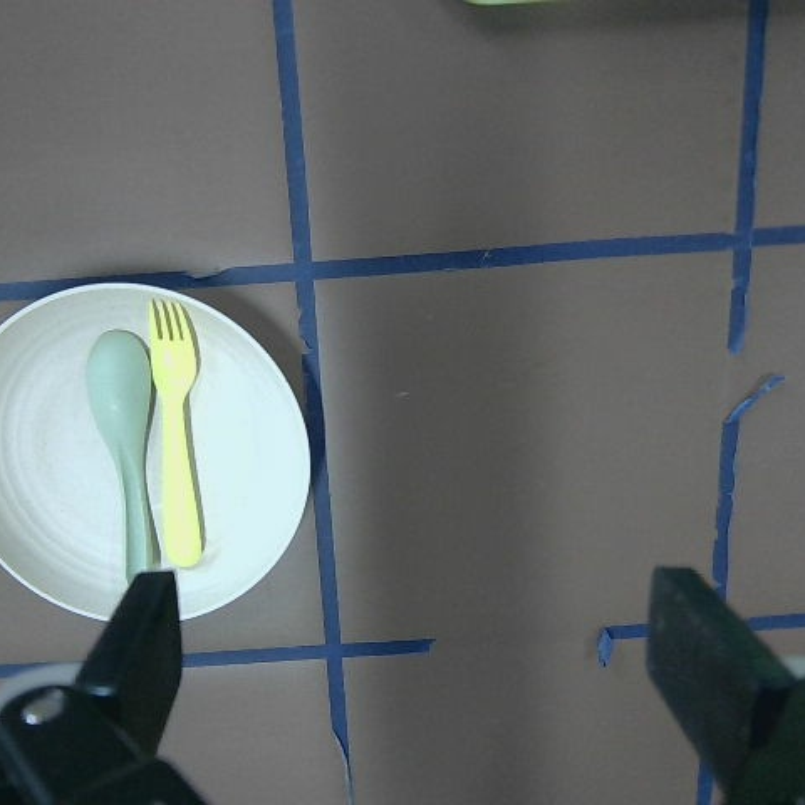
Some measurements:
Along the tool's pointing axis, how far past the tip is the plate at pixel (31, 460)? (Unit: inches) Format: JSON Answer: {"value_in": 11.4}
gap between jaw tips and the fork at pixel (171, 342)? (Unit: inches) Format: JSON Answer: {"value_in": 11.8}
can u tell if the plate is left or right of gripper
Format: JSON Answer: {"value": "left"}
